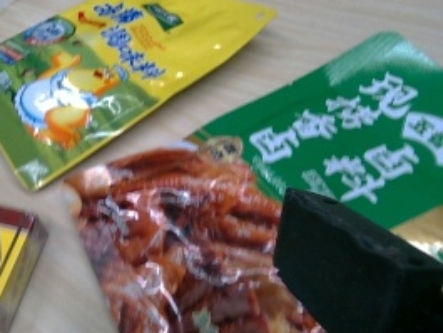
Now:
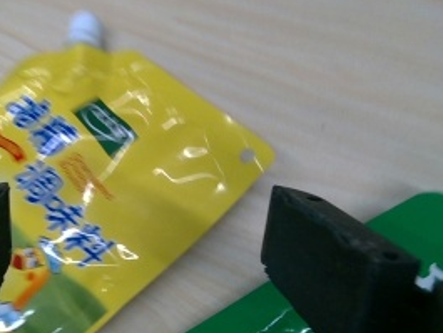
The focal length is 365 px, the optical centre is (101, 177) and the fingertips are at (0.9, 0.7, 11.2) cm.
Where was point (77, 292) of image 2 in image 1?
[139, 91]
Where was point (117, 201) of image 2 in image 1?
[168, 50]
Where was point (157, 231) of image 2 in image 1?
[195, 62]
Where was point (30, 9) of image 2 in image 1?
out of view
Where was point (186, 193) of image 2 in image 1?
[216, 40]
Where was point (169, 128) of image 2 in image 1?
[206, 15]
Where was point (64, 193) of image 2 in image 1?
[132, 44]
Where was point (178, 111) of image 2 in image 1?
[212, 7]
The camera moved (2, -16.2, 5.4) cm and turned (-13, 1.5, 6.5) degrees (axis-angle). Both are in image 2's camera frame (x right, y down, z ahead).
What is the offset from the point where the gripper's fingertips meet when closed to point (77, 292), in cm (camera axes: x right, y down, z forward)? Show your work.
Match in image 1: (139, 91)
Lens distortion: small
Without the rotation = (139, 91) rotated by (13, -1.5, -6.5) degrees = (116, -6)
Disparity in y = -6 - 292 = -298 px
Pixels from centre = -6 - 177 = -183 px
Depth = (focal length × move down - pixels from centre × move ahead) / disparity = (365 × (-16.2) - (-183) × 5.4) / (-298) = (-5913 - (-988.2)) / (-298) = -4924.8 / (-298) = 16.5 cm
Right of the camera = (x - centre x) × depth / focal length = (77 - 101) × 16.5 / 365 = -1.1 cm
Down from the camera = (y - centre y) × depth / focal length = (292 - 177) × 16.5 / 365 = 5.2 cm
Offset = (right, down, depth) - fingertips = (-1.1, 5.2, 16.5) - (0.9, 0.7, 11.2) = (-2.0, 4.5, 5.3) cm
If I closed now, would that point be between the fingertips? no
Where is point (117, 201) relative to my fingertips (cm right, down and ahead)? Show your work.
Match in image 1: (168, 50)
Lens distortion: small
Without the rotation = (168, 50) rotated by (13, -1.5, -6.5) degrees = (144, -59)
Disparity in y = -59 - 201 = -260 px
Pixels from centre = -59 - 177 = -236 px
Depth = (focal length × move down - pixels from centre × move ahead) / disparity = (365 × (-16.2) - (-236) × 5.4) / (-260) = (-5913 - (-1274.4)) / (-260) = -4638.6 / (-260) = 17.8 cm
Right of the camera = (x - centre x) × depth / focal length = (117 - 101) × 17.8 / 365 = 0.8 cm
Down from the camera = (y - centre y) × depth / focal length = (201 - 177) × 17.8 / 365 = 1.2 cm
Offset = (right, down, depth) - fingertips = (0.8, 1.2, 17.8) - (0.9, 0.7, 11.2) = (-0.1, 0.5, 6.6) cm
If I closed now, would that point be between the fingertips? no
